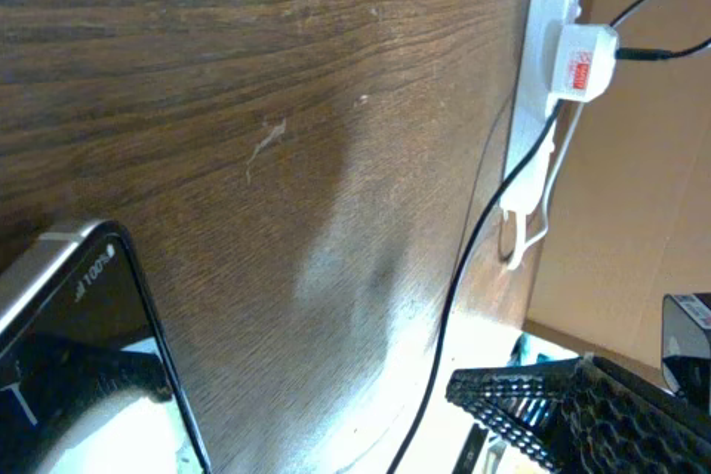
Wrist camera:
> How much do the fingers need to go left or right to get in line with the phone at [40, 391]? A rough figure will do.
5 cm to the left
